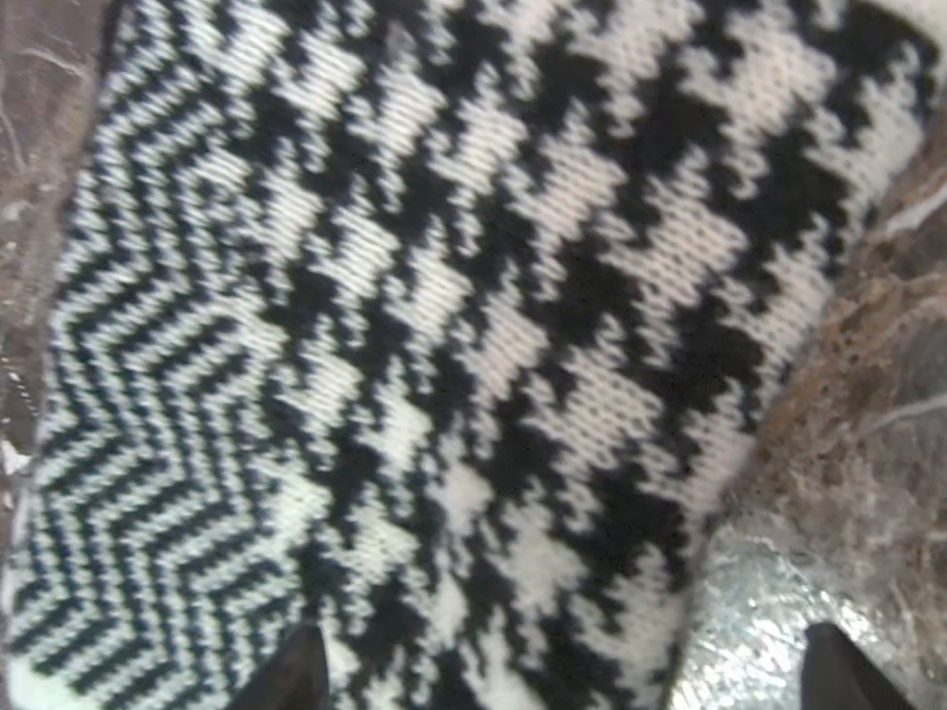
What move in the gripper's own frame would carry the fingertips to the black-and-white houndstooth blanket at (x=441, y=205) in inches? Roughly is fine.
1 inch to the left; 2 inches up; 2 inches forward
